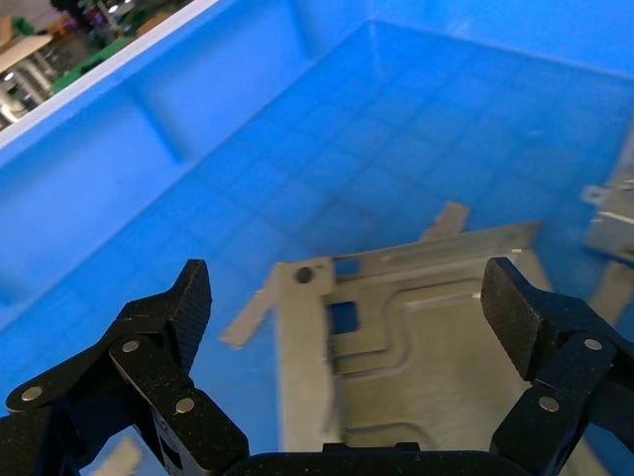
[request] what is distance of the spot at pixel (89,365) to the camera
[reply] 10.0cm
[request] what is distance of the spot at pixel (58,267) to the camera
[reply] 22.5cm
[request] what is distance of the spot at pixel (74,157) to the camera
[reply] 20.8cm
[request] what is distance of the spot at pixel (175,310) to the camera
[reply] 12.2cm
